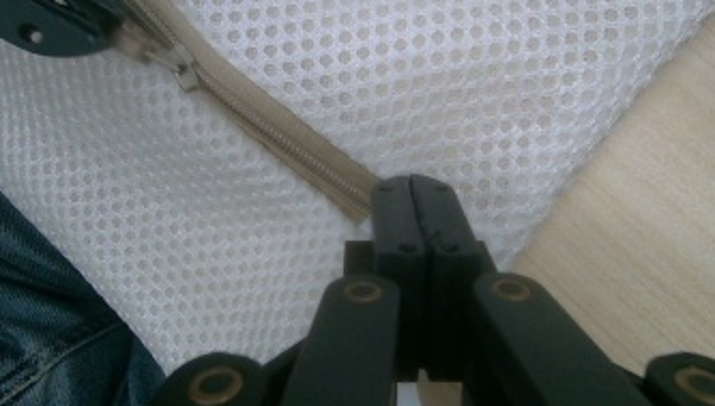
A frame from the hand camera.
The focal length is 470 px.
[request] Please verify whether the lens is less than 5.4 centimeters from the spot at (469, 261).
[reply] no
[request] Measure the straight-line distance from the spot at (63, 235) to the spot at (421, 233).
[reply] approximately 11 centimeters
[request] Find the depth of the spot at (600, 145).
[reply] approximately 10 centimeters
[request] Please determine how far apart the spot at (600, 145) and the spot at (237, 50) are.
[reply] approximately 9 centimeters
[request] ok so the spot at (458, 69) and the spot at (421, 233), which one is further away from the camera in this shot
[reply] the spot at (458, 69)
